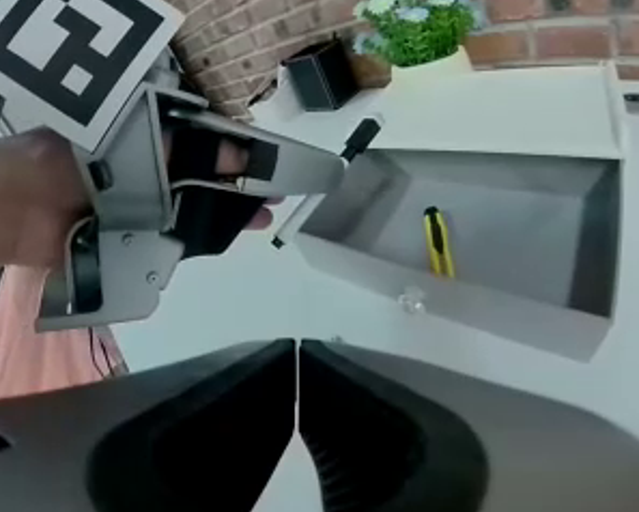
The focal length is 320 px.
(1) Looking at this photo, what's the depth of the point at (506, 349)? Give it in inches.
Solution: 7.9 inches.
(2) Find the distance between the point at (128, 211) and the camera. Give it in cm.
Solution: 11.0 centimeters.
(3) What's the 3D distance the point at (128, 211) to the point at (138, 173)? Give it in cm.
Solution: 1.6 centimeters.
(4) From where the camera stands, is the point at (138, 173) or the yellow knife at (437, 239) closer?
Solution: The point at (138, 173).
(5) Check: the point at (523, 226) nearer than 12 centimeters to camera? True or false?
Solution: False.
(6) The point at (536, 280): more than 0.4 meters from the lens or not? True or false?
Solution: False.
